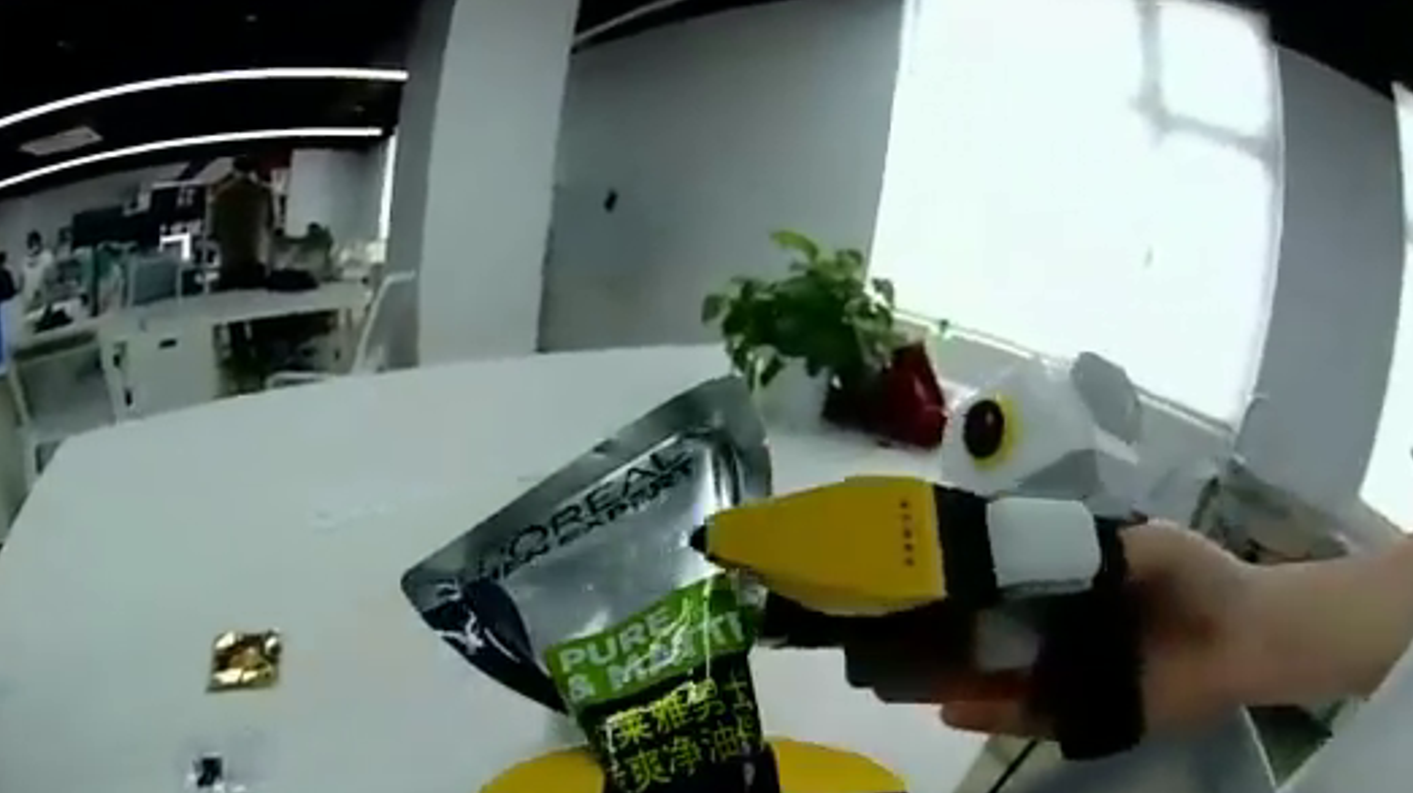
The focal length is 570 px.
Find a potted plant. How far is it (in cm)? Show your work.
Position in the image: (813, 331)
Endpoints: (765, 280), (864, 388)
Size in pixels = √((864 - 765)² + (388 - 280)²) = 147 px
Physical size ≈ 27.3 cm
Depth = focal length · physical size / size in pixels = 570 · 27.3 / 147 = 105.9 cm
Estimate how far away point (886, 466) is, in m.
0.912
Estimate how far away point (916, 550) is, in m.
0.115
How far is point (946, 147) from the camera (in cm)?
200.2
